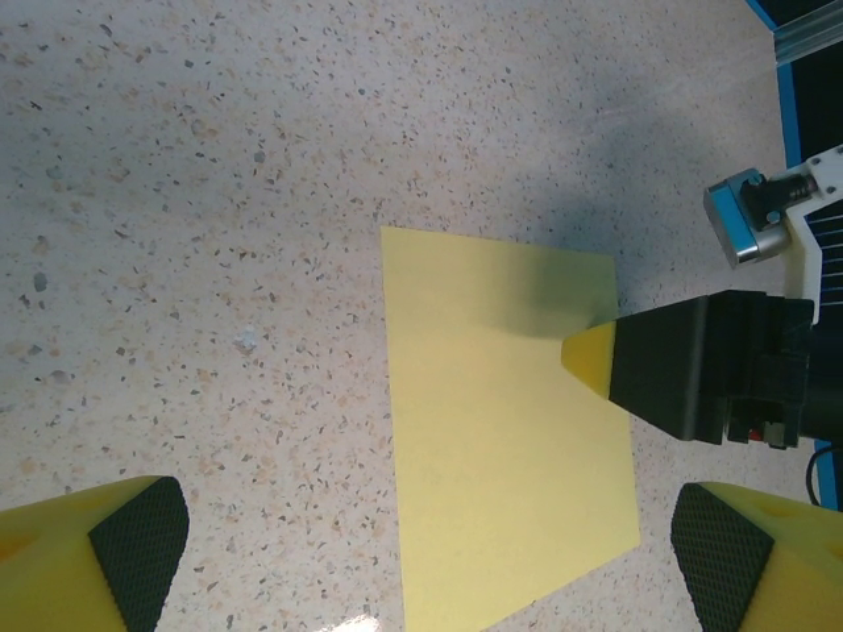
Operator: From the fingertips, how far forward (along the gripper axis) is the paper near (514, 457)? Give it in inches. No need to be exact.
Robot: About 5in
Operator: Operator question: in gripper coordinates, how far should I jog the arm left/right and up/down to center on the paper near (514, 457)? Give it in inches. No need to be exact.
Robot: 2in to the right, 5in down
